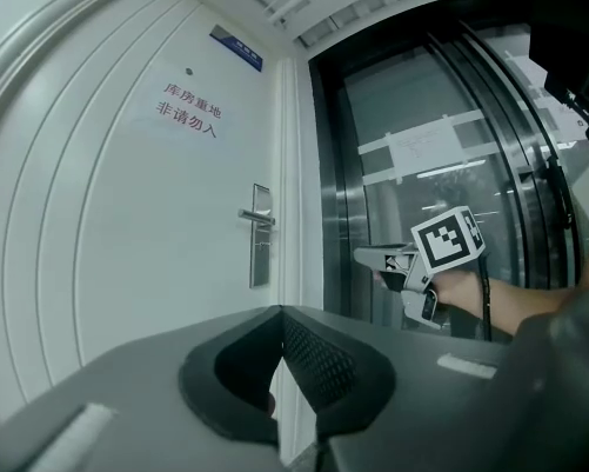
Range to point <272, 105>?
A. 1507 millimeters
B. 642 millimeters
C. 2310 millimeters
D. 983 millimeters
B
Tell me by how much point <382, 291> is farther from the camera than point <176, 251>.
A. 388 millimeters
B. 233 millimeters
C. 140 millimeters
A
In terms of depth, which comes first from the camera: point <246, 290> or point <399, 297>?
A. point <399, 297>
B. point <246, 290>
B
